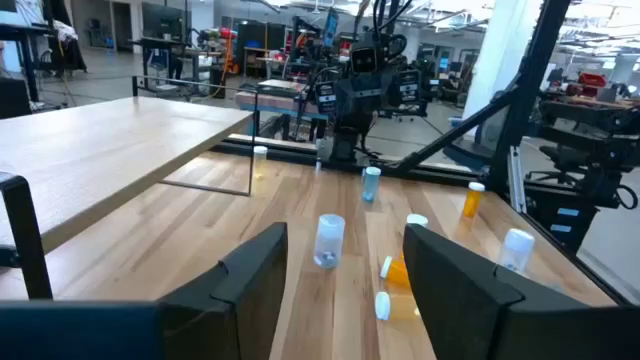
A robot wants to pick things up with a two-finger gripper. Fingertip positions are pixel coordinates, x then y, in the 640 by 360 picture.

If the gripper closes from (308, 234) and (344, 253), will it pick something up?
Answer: Yes

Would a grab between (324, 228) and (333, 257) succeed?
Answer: Yes

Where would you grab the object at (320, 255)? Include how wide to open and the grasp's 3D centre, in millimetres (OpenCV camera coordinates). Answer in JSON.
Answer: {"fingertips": [[308, 238], [350, 245]], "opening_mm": 52, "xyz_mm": [8, 73, 402]}

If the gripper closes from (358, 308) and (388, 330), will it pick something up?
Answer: No

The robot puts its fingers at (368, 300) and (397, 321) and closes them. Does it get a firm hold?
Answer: Yes

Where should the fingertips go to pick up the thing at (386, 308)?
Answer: [[367, 311], [397, 311]]

